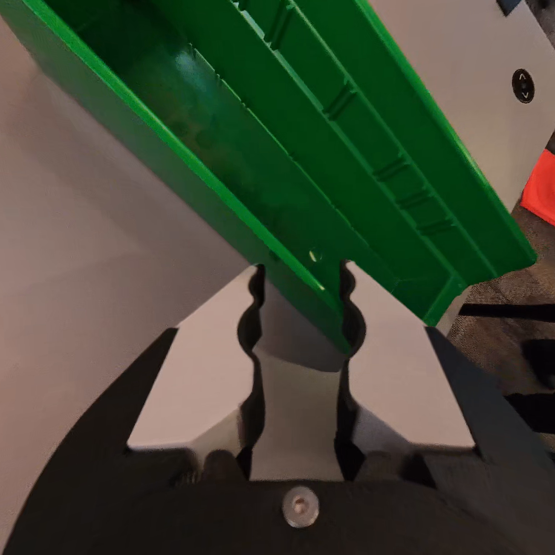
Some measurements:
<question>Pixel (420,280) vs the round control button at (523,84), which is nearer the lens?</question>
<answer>pixel (420,280)</answer>
